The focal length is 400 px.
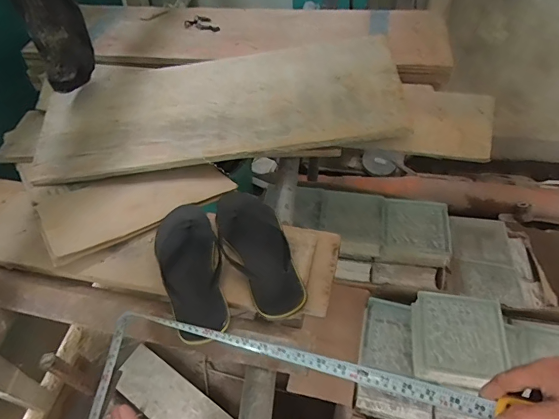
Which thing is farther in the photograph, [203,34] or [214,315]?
[203,34]

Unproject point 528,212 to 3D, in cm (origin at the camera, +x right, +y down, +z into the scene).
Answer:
(119.3, 1.3, 190.5)

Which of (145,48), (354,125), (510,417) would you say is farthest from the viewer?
(145,48)

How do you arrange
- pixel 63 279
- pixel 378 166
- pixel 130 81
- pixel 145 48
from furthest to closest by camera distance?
pixel 378 166 → pixel 145 48 → pixel 130 81 → pixel 63 279

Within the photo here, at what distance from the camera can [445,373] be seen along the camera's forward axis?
89.4 cm

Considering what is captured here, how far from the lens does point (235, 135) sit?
825 mm

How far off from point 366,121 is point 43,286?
671 mm

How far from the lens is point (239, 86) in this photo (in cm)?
89.2

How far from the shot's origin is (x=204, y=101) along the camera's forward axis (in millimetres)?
882

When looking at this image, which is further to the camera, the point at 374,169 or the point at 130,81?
the point at 374,169

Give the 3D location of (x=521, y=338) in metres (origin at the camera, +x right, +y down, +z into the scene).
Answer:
(0.615, 0.329, 1.013)

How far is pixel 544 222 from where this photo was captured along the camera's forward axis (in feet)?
6.20

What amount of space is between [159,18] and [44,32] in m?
0.45

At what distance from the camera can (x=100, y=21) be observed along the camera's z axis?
3.855ft

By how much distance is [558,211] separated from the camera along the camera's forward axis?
6.373 ft

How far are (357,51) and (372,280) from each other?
0.68m

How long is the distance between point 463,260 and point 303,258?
90.6cm

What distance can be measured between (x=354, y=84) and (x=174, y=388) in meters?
1.15

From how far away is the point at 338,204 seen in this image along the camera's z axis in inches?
50.62

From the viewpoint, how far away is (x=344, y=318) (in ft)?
3.53

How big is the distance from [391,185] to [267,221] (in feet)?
5.04

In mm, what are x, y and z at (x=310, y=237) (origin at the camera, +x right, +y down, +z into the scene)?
(56, 50, 718)

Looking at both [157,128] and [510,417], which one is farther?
[157,128]
